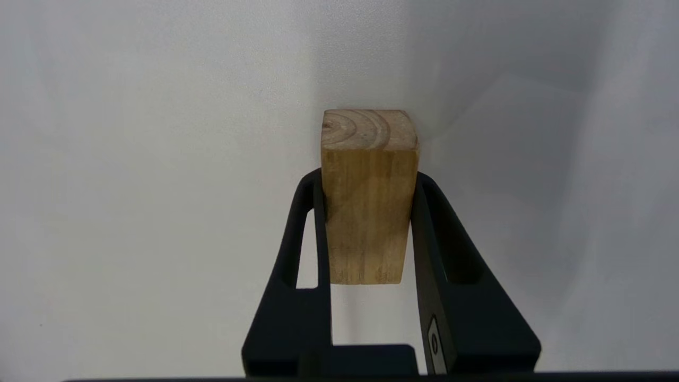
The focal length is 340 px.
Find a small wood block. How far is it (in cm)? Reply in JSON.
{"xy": [368, 137], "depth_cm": 10.5}
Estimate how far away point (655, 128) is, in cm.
11.2
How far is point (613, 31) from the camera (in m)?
0.102
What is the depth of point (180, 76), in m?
0.136
